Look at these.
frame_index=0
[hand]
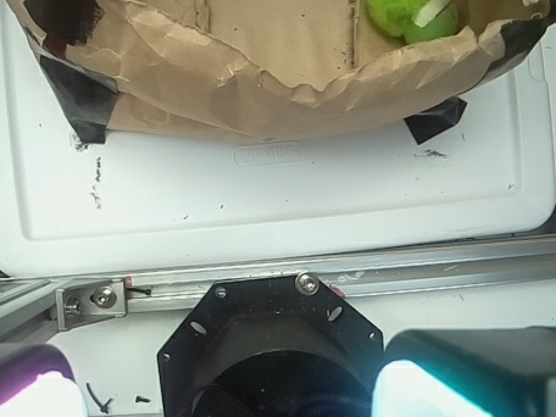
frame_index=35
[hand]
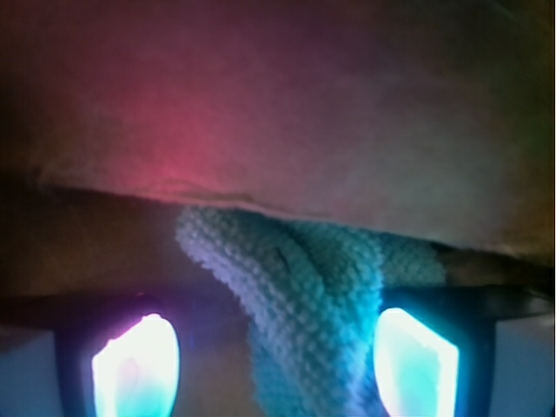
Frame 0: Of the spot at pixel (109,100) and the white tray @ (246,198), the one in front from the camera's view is the spot at pixel (109,100).
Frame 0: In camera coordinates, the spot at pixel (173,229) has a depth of 0.30m.
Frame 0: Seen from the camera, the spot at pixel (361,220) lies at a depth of 0.31m.
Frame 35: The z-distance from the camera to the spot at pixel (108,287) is 0.08m.
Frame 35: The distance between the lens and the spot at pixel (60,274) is 0.08m.
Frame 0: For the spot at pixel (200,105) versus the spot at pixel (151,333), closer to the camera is the spot at pixel (200,105).
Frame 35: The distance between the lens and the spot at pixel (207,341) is 0.08m.
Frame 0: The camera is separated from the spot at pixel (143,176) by 0.30m.
